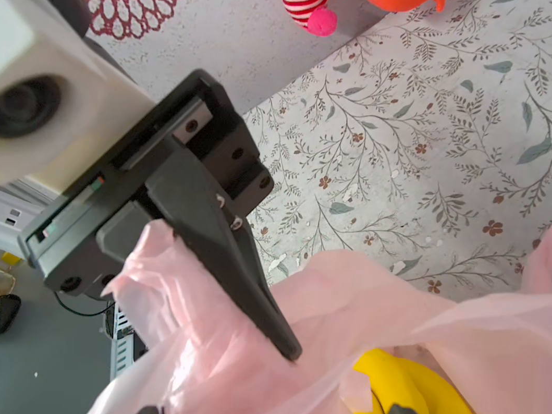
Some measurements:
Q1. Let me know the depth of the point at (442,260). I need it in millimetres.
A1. ~356 mm.

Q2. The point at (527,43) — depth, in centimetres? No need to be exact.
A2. ~44 cm.

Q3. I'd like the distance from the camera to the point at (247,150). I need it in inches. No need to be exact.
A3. ~7 in.

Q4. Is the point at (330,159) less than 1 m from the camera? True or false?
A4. True.

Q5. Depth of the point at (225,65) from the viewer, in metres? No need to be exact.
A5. ~0.66 m.

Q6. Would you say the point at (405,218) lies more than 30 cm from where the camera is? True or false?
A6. True.

